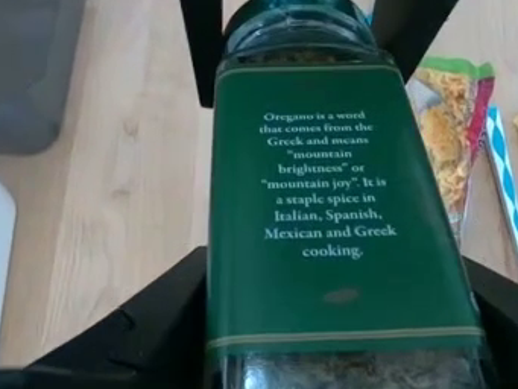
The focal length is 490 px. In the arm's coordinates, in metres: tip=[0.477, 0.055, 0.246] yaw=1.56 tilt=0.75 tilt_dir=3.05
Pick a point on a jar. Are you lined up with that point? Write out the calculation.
Jar: at (348, 351)
Going straight down, the gripper lands at: (315, 261)
Offset right in the picture ≈ -0.001 m
Offset up in the picture ≈ -0.021 m
Picture right, in the arm's axes = (cos(yaw), sin(yaw)) = (cos(1.56), sin(1.56)) = (0.011, 1.000)
Picture up, in the arm's axes = (-sin(yaw), cos(yaw)) = (-1.000, 0.011)
Move = offset right × picture right + offset up × picture up = -0.001 × (0.011, 1.000) + (-0.021) × (-1.000, 0.011) = (0.021, -0.001) m
New position = tip + move = (0.477, 0.055) + (0.021, -0.001) = (0.498, 0.054) m
Length of the move = √(0.021² + (-0.001)²) = 0.021 m
Lined up (within 0.02 m)? 0.021 ≥ 0.02, so no
